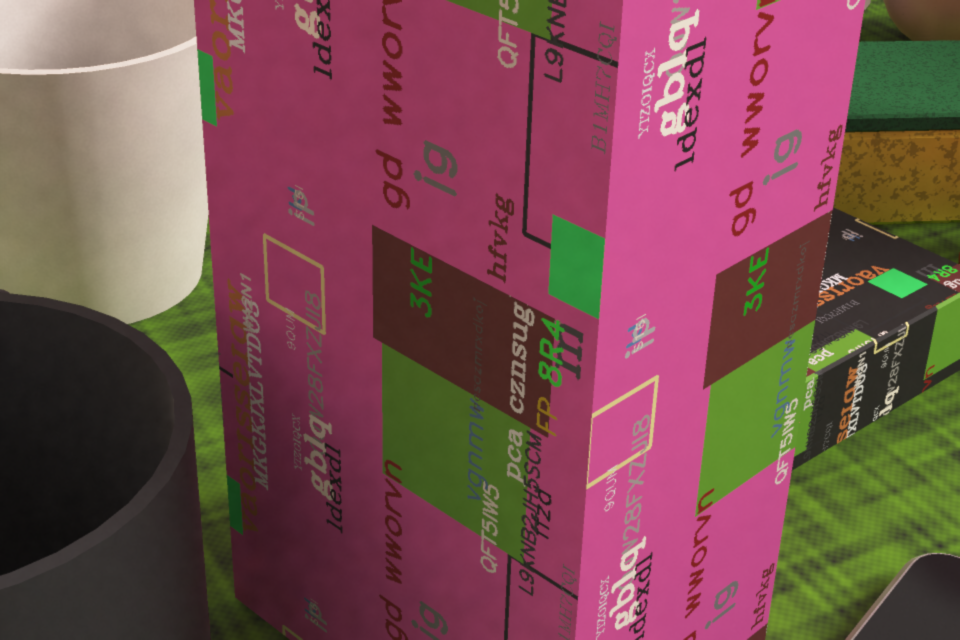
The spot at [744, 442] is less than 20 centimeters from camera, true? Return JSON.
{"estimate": false}

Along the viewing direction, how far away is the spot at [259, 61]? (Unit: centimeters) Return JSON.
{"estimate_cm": 28.3}

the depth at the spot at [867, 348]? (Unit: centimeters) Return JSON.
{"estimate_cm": 40.9}

